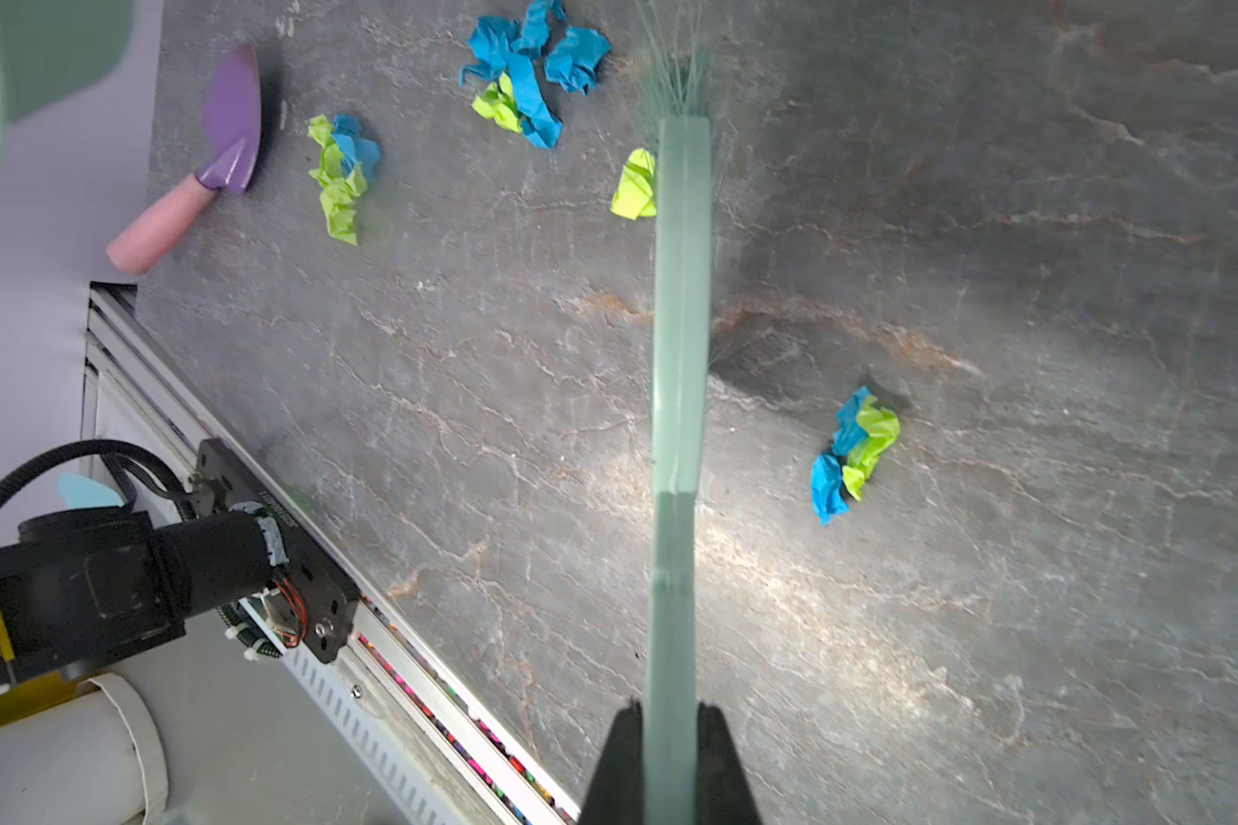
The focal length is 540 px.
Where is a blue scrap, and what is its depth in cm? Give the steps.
Location: (572, 60)
Endpoints: (563, 87), (592, 29)
Span in the image = √((592 − 563)² + (87 − 29)²) = 65 px
Real span ≈ 2.9 cm
Depth = focal length × real span ÷ span in the image = 540 × 2.9 ÷ 65 = 24.1 cm
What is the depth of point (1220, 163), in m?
0.162
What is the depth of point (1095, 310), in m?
0.179
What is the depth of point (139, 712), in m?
0.566
